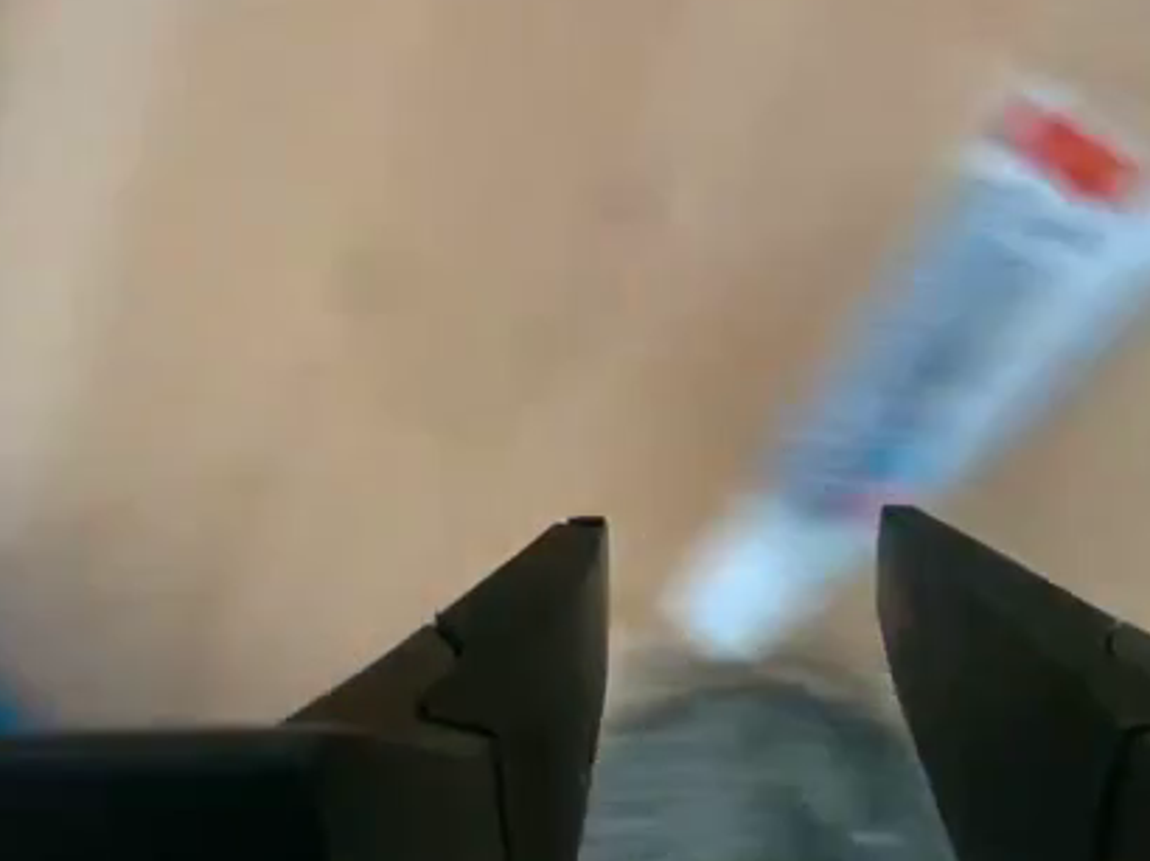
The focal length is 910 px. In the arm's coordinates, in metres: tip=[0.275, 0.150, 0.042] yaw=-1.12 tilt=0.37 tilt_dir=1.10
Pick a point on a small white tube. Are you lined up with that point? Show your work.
Small white tube: pixel (955, 371)
Spot straight below the gripper: (782, 471)
Gap right in the image: about 0.030 m
Gap up in the image: about 0.018 m
Image right, in the arm's axes = (cos(yaw), sin(yaw)) = (cos(-1.12), sin(-1.12)) = (0.436, -0.900)
Image up, in the arm's axes = (-sin(yaw), cos(yaw)) = (0.900, 0.436)
Move = gap right * image right + gap up * image up = 0.030 * (0.436, -0.900) + 0.018 * (0.900, 0.436) = (0.029, -0.019) m
New position = tip + move = (0.275, 0.150) + (0.029, -0.019) = (0.304, 0.131) m
Distance to move = sqrt(0.029^2 + (-0.019)^2) = 0.035 m
Lined up (within 0.02 m)? 0.035 >= 0.02, so no
